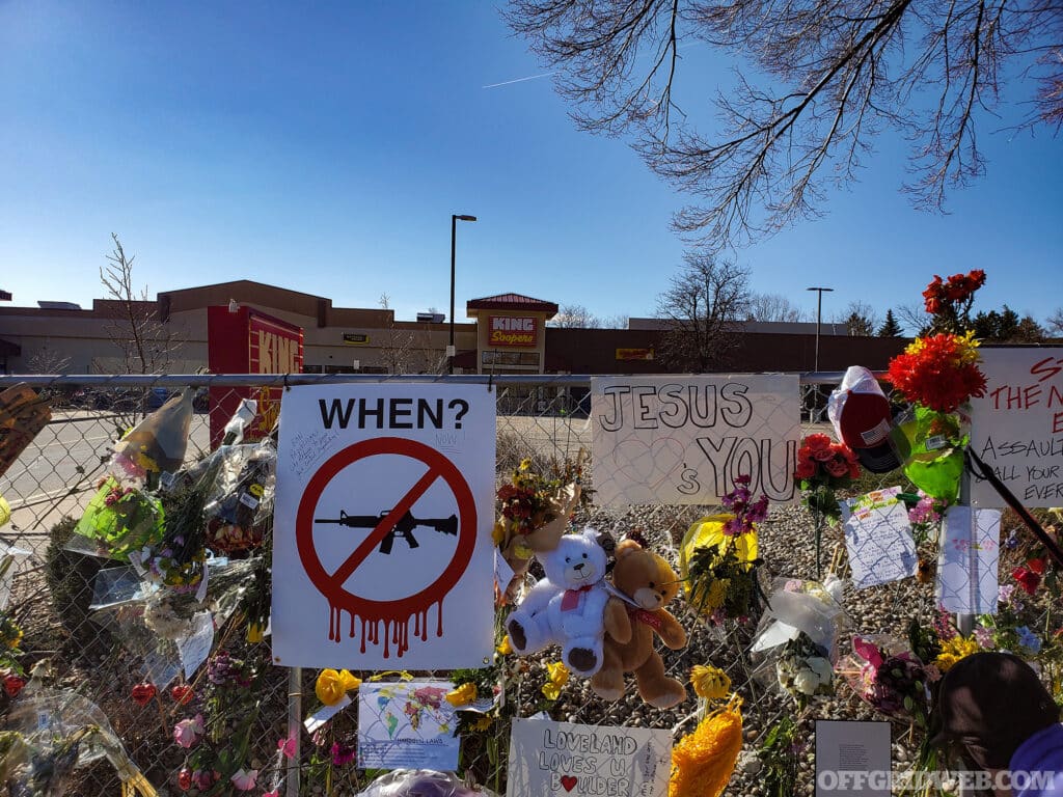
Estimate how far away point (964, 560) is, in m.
1.820
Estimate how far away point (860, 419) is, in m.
1.782
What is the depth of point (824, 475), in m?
1.878
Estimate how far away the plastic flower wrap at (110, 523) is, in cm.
192.5
